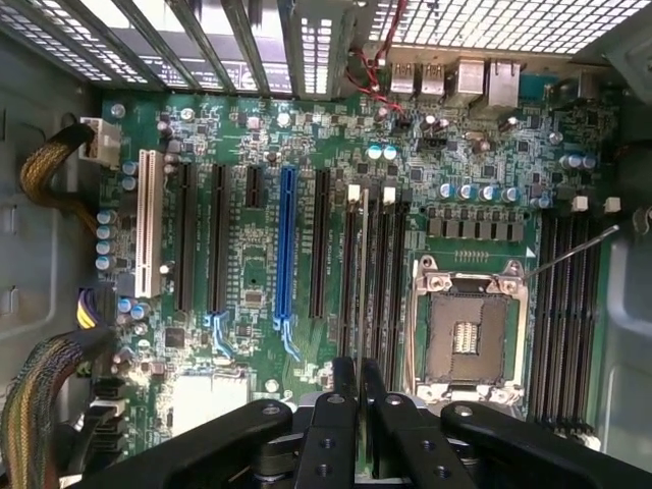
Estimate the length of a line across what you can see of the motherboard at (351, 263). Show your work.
Physical size ≈ 27.5 cm
Edges: (99, 274), (539, 255)
Size in pixels = sqrt((539 - 99)^2 + (274 - 255)^2) = 440 px
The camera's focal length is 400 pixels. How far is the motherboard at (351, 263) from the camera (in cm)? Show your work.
Distance = focal length * physical size / size in pixels = 400 * 27.5 / 440 = 25.0 cm
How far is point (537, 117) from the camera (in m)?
0.249
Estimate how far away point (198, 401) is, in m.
0.244
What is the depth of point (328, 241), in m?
0.248
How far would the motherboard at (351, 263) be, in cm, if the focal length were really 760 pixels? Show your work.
Distance = focal length * physical size / size in pixels = 760 * 27.5 / 440 = 47.5 cm
